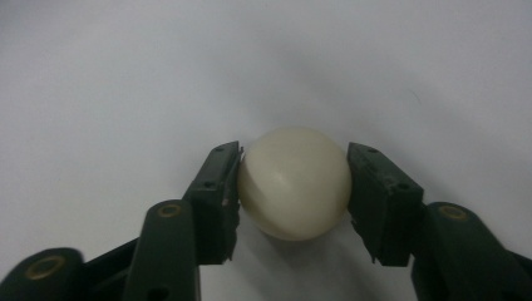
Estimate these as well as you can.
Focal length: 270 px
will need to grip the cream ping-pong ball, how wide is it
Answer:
35 mm.
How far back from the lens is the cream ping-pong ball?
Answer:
78 mm.
